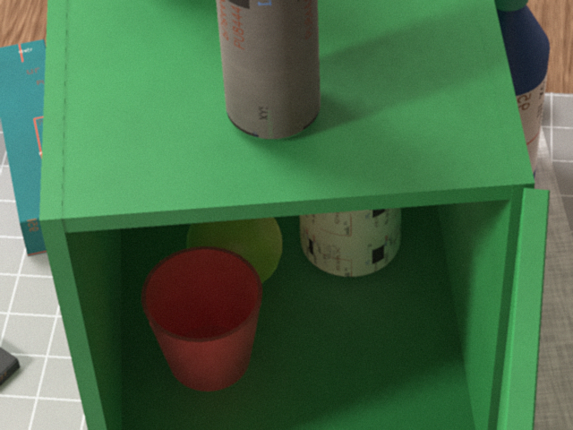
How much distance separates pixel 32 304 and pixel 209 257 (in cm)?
16.3

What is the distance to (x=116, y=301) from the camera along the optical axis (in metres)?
1.177

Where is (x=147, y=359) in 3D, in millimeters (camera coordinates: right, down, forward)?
(-99, 103, 1179)

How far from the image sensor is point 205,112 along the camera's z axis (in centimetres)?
93.0

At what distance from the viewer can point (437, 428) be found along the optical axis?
1132 millimetres

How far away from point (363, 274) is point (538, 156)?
19.5 centimetres

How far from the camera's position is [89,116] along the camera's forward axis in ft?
3.055

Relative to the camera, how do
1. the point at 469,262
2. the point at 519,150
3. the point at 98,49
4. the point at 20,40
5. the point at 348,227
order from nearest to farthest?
1. the point at 519,150
2. the point at 98,49
3. the point at 469,262
4. the point at 348,227
5. the point at 20,40

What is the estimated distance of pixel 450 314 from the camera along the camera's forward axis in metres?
1.195

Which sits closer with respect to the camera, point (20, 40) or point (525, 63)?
point (525, 63)

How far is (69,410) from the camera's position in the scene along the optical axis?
116.9cm

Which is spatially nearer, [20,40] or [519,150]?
[519,150]

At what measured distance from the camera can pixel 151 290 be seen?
3.720 ft

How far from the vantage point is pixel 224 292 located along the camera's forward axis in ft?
3.831

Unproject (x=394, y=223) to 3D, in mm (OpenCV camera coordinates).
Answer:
(78, 6, 1194)

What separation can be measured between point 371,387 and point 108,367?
0.631ft

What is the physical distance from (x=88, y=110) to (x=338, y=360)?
325 millimetres

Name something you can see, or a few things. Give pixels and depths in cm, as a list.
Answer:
- cup [202, 310]: 118.2 cm
